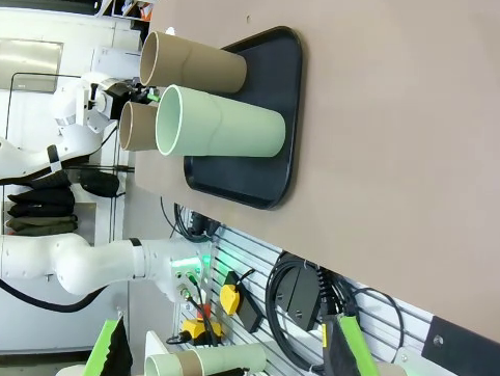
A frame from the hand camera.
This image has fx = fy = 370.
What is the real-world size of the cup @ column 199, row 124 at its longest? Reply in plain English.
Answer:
Roughly 17.4 cm.
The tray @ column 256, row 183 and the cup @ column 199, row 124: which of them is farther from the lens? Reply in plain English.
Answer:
Farther: the tray
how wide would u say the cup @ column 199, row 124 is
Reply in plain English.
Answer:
Around 7.2 cm, I'd say.
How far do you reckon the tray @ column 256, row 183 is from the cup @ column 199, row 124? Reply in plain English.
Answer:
Looks like 16.5 cm.
